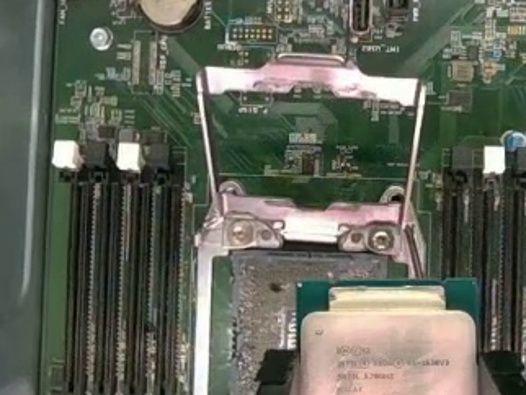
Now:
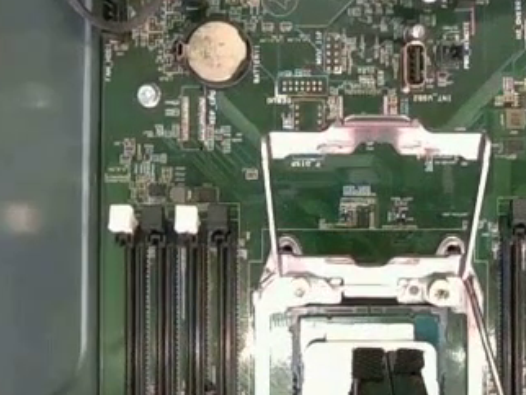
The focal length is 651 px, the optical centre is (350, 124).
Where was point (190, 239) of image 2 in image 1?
[133, 177]
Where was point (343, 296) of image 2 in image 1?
[285, 240]
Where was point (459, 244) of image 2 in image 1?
[403, 193]
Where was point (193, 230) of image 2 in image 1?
[136, 168]
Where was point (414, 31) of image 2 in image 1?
out of view
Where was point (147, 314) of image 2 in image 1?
[91, 253]
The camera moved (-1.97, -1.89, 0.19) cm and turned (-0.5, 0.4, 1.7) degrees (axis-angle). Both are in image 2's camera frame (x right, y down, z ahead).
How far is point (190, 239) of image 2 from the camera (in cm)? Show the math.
Match in image 1: (133, 177)
Lens distortion: small
Without the rotation = (133, 177) rotated by (0.5, -0.4, -1.7) degrees = (130, 178)
Parallax in y = 178 - 239 = -61 px
Pixels from centre = 178 - 124 = 54 px
Depth = (focal length * move down - pixels from centre * move ahead) / parallax = (651 * (-1.89) - 54 * 0.19) / (-61) = (-1230.39 - 10.26) / (-61) = -1240.65 / (-61) = 20.3 cm
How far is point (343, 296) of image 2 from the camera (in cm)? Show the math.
Match in image 1: (285, 240)
Lens distortion: small
Without the rotation = (285, 240) rotated by (0.5, -0.4, -1.7) degrees = (284, 236)
Parallax in y = 236 - 296 = -60 px
Pixels from centre = 236 - 124 = 112 px
Depth = (focal length * move down - pixels from centre * move ahead) / parallax = (651 * (-1.89) - 112 * 0.19) / (-60) = (-1230.39 - 21.28) / (-60) = -1251.67 / (-60) = 20.9 cm
